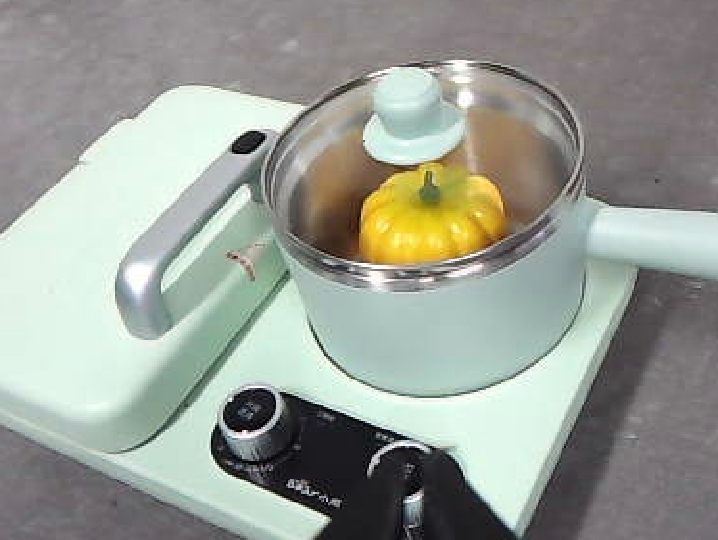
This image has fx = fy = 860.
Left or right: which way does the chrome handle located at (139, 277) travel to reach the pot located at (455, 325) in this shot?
right
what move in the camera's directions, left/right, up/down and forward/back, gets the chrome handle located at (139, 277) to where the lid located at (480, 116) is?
right: 17.3 centimeters / up: 8.6 centimeters / forward: 2.8 centimeters
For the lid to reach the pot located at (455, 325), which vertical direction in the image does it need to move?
down
